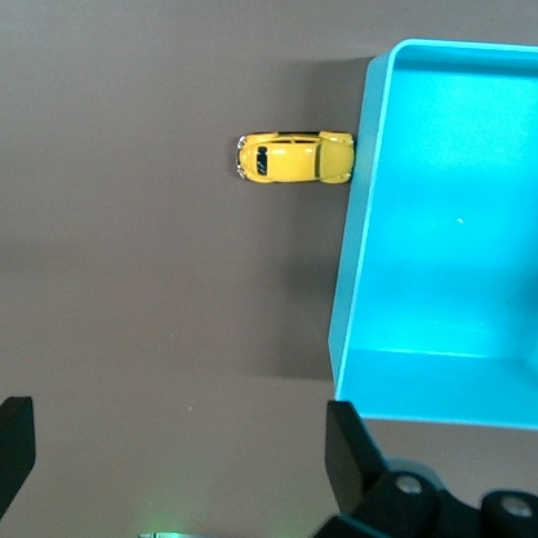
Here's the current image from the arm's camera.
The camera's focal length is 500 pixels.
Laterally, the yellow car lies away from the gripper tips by 65 millimeters right.
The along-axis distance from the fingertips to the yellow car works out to 294 millimeters.
